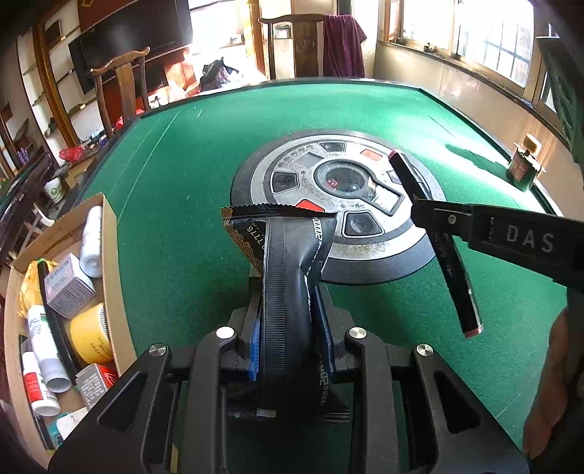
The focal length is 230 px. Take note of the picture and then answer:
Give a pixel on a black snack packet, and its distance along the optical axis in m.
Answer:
[288,255], 0.112 m

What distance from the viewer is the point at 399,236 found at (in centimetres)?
17.8

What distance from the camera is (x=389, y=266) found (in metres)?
0.16

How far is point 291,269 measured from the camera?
0.350ft

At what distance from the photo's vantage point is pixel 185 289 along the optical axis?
15.9 cm

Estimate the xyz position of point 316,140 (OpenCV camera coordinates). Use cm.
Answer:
(3.6, -12.9, 27.6)

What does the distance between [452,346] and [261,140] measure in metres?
0.31

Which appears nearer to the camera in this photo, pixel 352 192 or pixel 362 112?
pixel 352 192

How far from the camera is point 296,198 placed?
0.21 metres

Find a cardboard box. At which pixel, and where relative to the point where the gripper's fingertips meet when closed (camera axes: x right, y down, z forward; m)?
(109,263), offset (-0.155, -0.014, 0.018)

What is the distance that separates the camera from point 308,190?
0.709 ft

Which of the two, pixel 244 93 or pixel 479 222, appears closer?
pixel 479 222

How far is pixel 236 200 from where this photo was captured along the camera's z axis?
0.704 ft

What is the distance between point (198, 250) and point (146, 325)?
78 mm

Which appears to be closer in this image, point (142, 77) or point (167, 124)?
point (167, 124)

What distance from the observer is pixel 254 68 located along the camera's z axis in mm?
1566

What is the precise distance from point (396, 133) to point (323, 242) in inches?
10.98

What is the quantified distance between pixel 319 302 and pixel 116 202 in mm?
290

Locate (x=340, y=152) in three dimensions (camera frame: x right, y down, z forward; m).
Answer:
(0.062, -0.105, 0.255)

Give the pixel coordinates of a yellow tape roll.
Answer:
(91, 335)

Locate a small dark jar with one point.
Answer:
(522,171)
